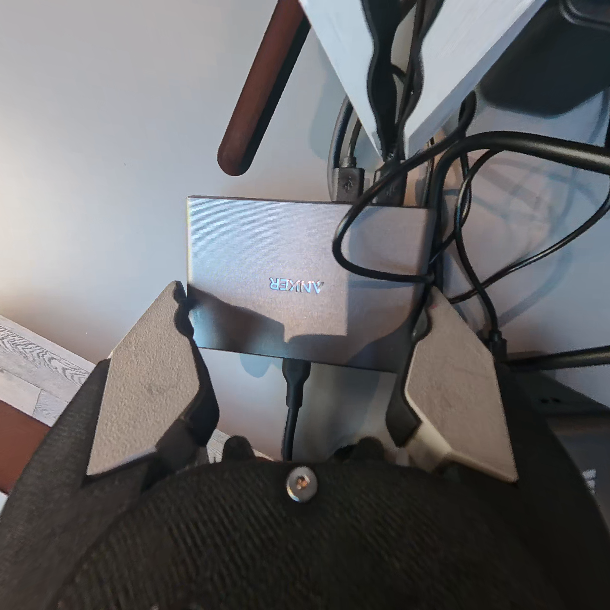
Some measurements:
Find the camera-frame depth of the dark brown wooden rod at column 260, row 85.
14 centimetres
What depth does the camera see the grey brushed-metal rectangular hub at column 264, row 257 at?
12 centimetres
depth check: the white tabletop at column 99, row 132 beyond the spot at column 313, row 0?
yes
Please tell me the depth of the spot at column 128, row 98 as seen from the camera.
14 centimetres
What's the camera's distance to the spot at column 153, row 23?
14 centimetres
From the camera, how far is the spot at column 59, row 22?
14 centimetres
